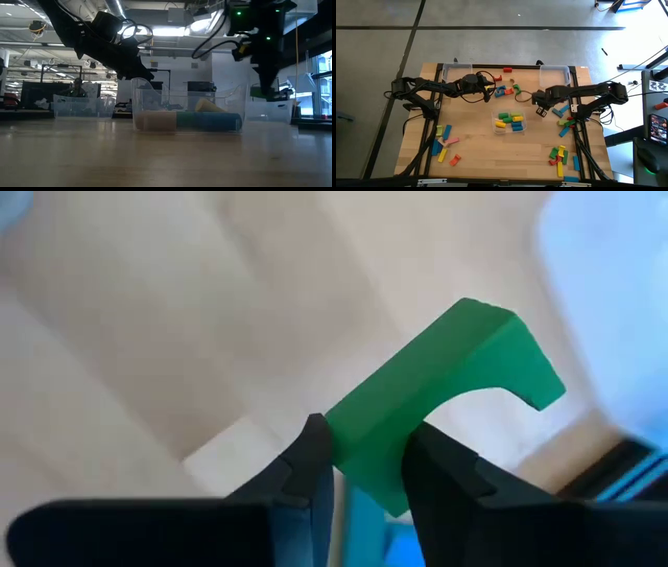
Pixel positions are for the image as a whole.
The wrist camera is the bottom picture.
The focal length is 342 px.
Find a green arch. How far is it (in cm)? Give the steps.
Pixel: (444, 400)
Opposite edges: (343, 472), (530, 333)
Size in pixels = √((530 - 343)² + (472 - 333)²) = 233 px
Physical size ≈ 6.0 cm
Distance = focal length × physical size / size in pixels = 342 × 6.0 / 233 = 8.8 cm
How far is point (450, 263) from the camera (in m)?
0.19
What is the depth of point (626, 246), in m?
0.21
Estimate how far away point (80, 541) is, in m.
0.04
